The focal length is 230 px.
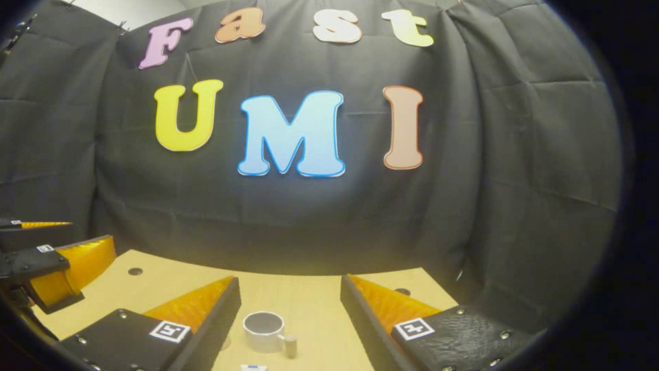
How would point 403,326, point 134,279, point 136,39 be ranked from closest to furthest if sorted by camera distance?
point 403,326
point 134,279
point 136,39

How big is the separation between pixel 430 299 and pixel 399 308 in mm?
535

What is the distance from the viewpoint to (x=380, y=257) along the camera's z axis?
0.696m

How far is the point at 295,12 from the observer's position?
0.588m

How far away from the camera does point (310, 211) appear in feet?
2.133

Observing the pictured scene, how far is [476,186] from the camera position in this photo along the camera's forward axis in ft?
2.250

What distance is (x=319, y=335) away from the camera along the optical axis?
373 mm

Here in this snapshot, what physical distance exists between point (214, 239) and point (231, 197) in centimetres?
17.5

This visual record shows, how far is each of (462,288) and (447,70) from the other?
0.883 meters

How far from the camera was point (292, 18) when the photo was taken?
1.934 feet

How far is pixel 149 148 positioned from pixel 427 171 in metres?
0.958

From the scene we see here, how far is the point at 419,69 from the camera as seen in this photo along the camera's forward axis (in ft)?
2.140

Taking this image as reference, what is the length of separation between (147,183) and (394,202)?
33.54 inches

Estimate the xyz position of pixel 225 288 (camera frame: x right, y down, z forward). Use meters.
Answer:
(-0.061, 0.073, 0.112)

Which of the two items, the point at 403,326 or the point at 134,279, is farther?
the point at 134,279

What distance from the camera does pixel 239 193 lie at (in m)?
0.631

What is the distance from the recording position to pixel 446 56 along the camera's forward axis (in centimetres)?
63.9

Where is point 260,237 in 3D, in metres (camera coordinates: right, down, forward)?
(-0.208, 0.185, 0.645)

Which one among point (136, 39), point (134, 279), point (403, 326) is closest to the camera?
point (403, 326)

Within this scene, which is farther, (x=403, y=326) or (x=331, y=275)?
(x=331, y=275)

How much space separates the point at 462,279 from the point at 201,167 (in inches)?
39.44

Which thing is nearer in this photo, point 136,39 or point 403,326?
point 403,326

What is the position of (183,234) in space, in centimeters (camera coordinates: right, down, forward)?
(-49.0, 20.1, 62.4)
